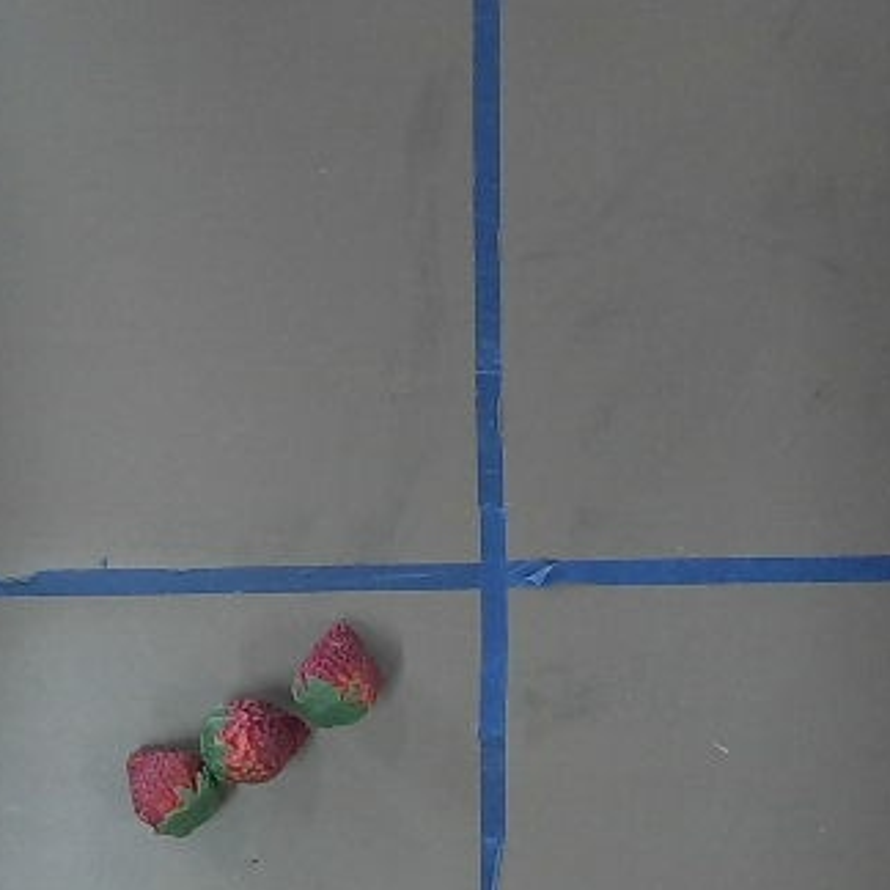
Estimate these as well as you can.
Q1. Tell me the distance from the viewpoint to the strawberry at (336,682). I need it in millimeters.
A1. ~468 mm

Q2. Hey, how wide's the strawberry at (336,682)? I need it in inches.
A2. ~1.3 in

